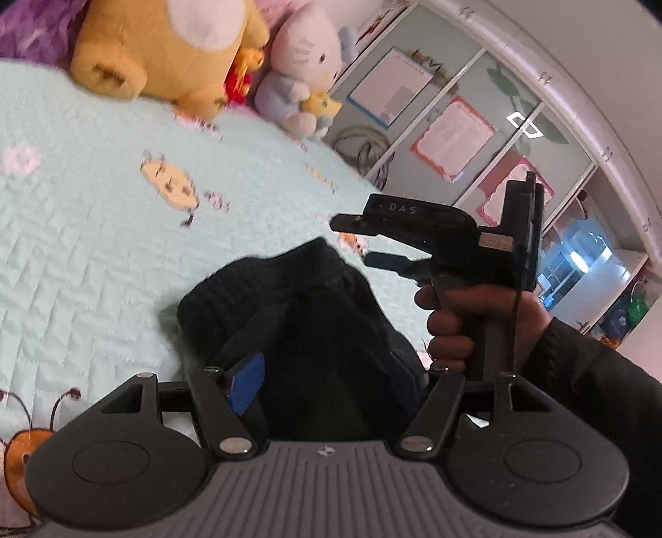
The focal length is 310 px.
> Would the spot at pixel x=480, y=84 be farther from the viewpoint than the spot at pixel x=62, y=305?
A: No
B: Yes
B
> Taking 3 m as the threshold, is the spot at pixel x=387, y=105 beyond it from the camera?
A: No
B: Yes
A
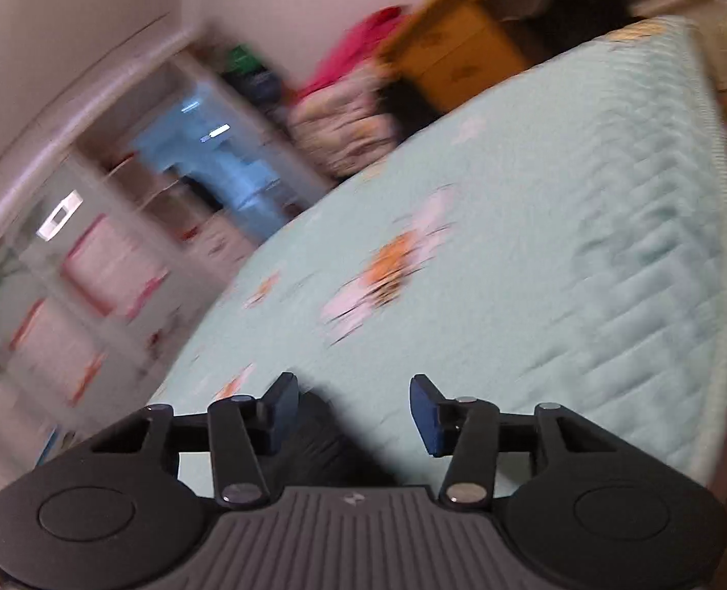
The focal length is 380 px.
> Would the spot at pixel x=212, y=126 be farther from the viewpoint than the spot at pixel x=263, y=56?
A: No
B: Yes
B
> Taking 0.6 m as the threshold, is the spot at pixel x=350, y=123 beyond it from the camera?
A: Yes
B: No
A
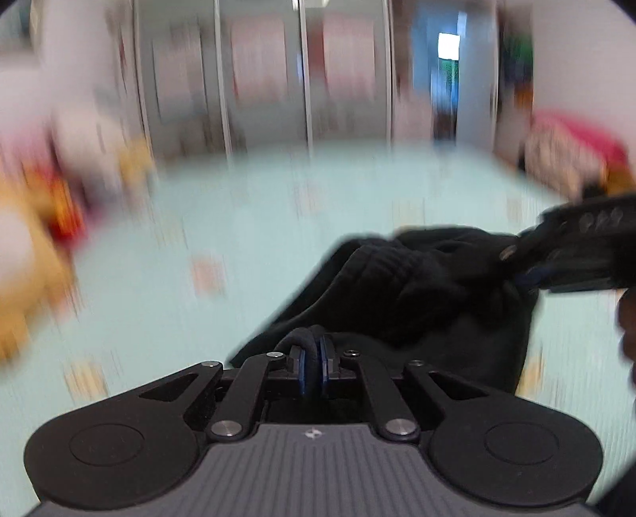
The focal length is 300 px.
> Would the spot at pixel x=300, y=433 be farther from the viewpoint than the spot at pixel x=310, y=188?
A: No
B: Yes
A
> Taking 0.5 m as the threshold, is the spot at pixel x=530, y=223 beyond it from the camera?
A: Yes
B: No
A
